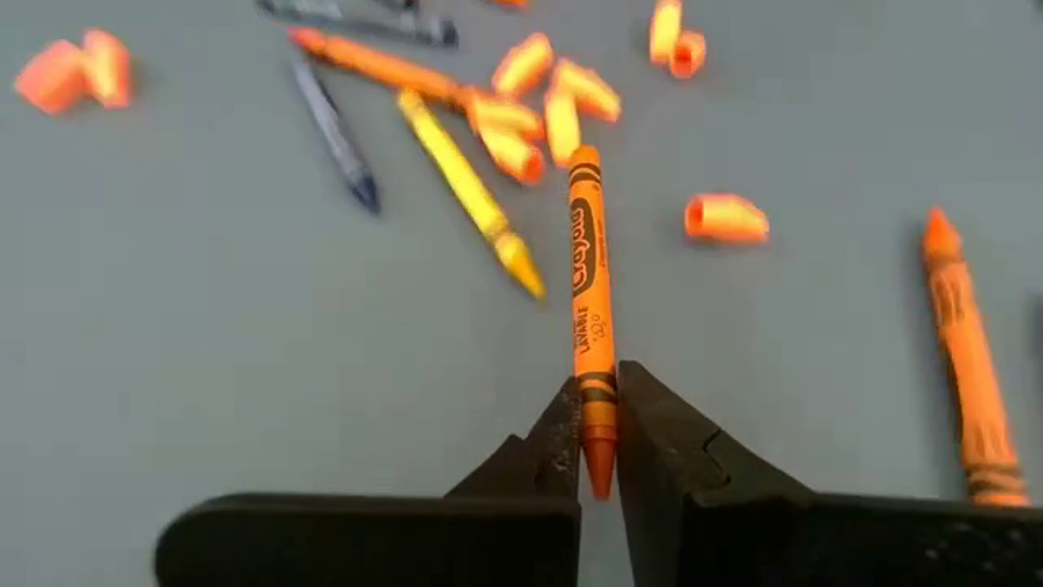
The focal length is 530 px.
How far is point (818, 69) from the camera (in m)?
0.209
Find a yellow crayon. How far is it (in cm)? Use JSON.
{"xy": [479, 204], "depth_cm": 15.9}
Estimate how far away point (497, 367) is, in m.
0.136
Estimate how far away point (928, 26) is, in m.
0.227
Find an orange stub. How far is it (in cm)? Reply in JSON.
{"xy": [726, 219], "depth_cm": 15.4}
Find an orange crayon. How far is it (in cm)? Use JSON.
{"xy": [592, 295], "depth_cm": 11.0}
